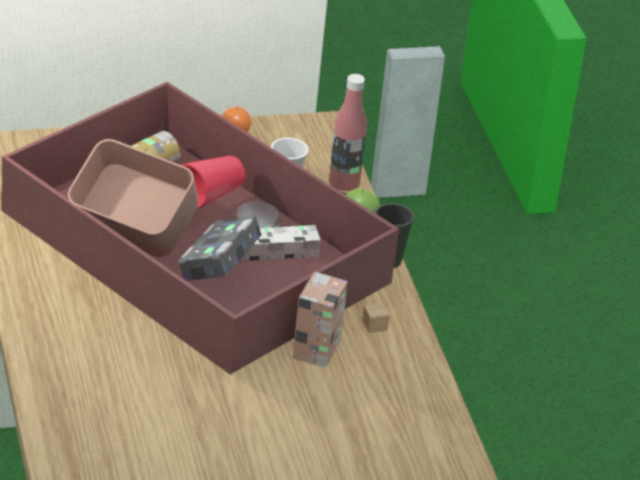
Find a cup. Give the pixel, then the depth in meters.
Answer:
(216, 177), 4.263 meters

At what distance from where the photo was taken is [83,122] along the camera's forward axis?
14.281 ft

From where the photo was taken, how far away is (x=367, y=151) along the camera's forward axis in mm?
6220

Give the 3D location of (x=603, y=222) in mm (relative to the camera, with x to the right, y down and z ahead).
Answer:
(721, -45, 6055)

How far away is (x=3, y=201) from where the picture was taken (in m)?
4.30

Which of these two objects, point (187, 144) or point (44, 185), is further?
point (187, 144)

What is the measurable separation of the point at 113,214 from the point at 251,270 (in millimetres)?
264

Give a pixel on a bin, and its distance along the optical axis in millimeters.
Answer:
[136, 195], 4239 millimeters

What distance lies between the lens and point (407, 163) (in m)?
6.01

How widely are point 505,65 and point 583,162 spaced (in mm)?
353

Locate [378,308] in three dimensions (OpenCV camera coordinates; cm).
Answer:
(10.1, 11.9, 412.3)

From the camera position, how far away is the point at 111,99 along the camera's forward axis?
477.7 centimetres

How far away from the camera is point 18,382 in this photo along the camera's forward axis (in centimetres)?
393.6

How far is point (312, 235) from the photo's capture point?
426.6 centimetres

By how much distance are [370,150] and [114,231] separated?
219.8 cm

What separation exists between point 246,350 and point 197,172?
0.46m

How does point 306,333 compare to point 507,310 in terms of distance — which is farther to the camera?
point 507,310

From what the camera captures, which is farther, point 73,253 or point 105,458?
point 73,253

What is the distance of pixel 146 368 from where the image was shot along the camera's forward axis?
3.99m
